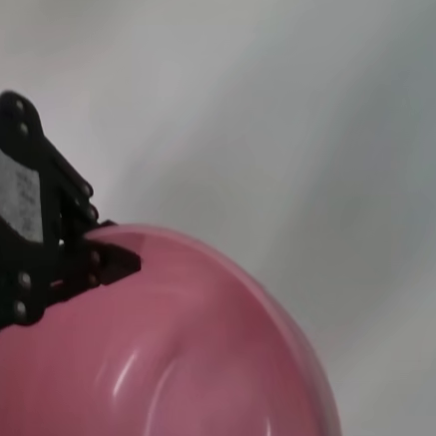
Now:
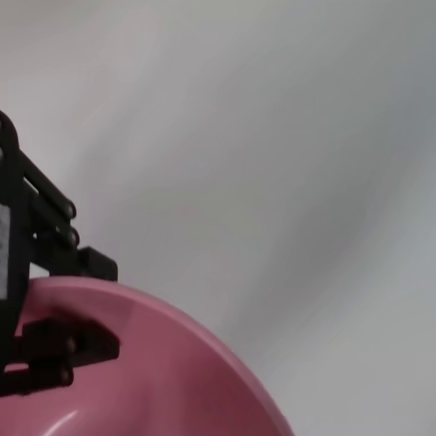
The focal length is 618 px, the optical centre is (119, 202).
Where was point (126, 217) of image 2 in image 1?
[163, 212]
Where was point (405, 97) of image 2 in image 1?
[409, 81]
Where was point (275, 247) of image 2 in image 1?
[300, 228]
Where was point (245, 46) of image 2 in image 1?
[260, 49]
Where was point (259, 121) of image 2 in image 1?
[277, 115]
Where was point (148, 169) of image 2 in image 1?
[180, 167]
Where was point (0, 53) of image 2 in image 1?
[44, 78]
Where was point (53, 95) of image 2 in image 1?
[92, 110]
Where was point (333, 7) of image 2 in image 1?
[337, 6]
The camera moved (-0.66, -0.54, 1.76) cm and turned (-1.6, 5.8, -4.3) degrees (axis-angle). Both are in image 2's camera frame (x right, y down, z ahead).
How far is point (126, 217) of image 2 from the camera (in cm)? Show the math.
In image 1: (163, 212)
Lens distortion: small
Corrected for the turn = (163, 212) rotated by (1.6, -5.8, 4.3) degrees = (100, 196)
Disparity in x = 100 − 126 = -26 px
Pixels from centre = 100 − 119 = -19 px
Depth = (focal length × move right − pixels from centre × move ahead) ÷ disparity = (618 × (-0.66) − (-19) × 1.76) ÷ (-26) = (-407.88 − (-33.44)) ÷ (-26) = -374.44 ÷ (-26) = 14.4 cm
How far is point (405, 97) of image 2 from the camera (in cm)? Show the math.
In image 1: (409, 81)
Lens distortion: small
Corrected for the turn = (409, 81) rotated by (1.6, -5.8, 4.3) degrees = (346, 87)
Disparity in x = 346 − 405 = -59 px
Pixels from centre = 346 − 119 = 227 px
Depth = (focal length × move right − pixels from centre × move ahead) ÷ disparity = (618 × (-0.66) − 227 × 1.76) ÷ (-59) = (-407.88 − 399.52) ÷ (-59) = -807.4 ÷ (-59) = 13.7 cm
